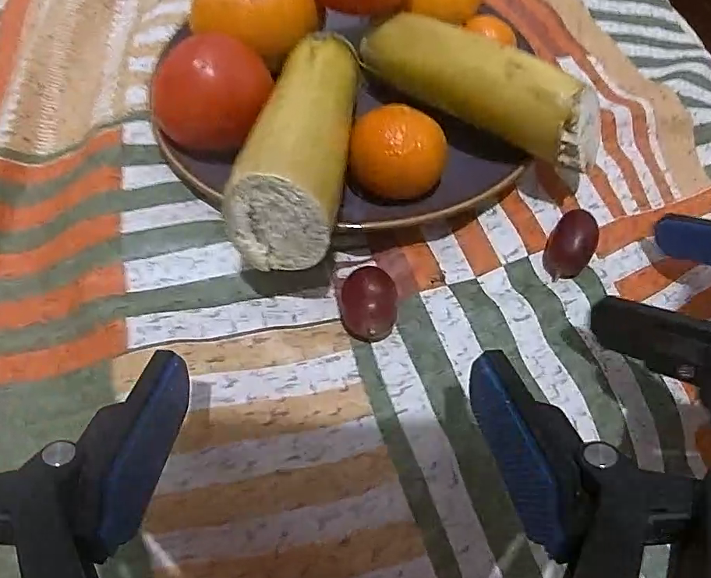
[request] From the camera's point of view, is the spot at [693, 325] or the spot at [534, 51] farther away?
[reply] the spot at [534, 51]
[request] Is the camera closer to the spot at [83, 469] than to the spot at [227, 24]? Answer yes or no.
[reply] yes
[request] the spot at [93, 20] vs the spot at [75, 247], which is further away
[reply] the spot at [93, 20]
